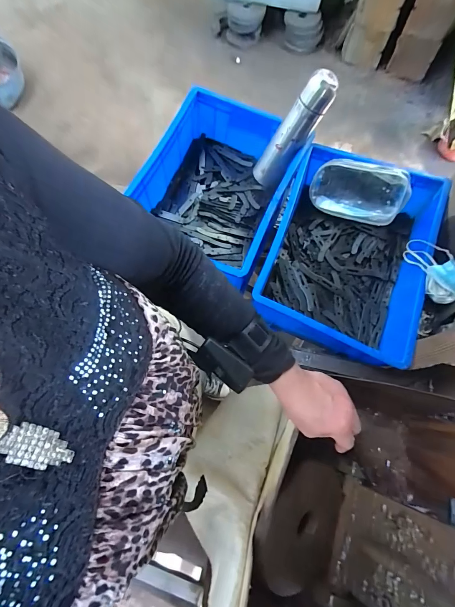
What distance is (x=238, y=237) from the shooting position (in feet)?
2.359

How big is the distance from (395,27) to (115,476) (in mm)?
2172

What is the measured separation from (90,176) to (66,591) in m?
0.295

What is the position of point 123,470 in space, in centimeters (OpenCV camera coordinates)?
(-7.2, 11.5, 20.0)

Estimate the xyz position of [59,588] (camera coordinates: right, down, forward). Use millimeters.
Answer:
(-101, 171, 169)

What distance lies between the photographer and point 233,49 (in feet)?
5.782

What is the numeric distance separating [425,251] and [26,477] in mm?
672

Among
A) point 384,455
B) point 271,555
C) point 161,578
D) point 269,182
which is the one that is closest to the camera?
point 271,555

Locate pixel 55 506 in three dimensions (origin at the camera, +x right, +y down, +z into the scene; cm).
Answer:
(-10.3, 12.2, 17.2)

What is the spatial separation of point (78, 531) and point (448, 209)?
29.73 inches

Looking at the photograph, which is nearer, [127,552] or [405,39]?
[127,552]

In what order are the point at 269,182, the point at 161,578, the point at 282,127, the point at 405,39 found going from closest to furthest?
1. the point at 282,127
2. the point at 269,182
3. the point at 161,578
4. the point at 405,39

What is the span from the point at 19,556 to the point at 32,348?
112 mm

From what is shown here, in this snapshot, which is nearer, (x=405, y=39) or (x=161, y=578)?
(x=161, y=578)

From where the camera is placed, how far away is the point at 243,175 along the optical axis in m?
0.769

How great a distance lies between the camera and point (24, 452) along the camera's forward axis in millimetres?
160

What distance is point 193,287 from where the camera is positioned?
0.341 m

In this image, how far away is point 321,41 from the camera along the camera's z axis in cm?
168.2

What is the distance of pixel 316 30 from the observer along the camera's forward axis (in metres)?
1.641

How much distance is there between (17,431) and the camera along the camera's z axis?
16.1 cm

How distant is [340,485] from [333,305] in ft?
1.136

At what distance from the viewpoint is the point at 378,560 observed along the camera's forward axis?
41.1 cm

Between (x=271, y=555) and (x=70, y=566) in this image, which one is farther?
(x=271, y=555)
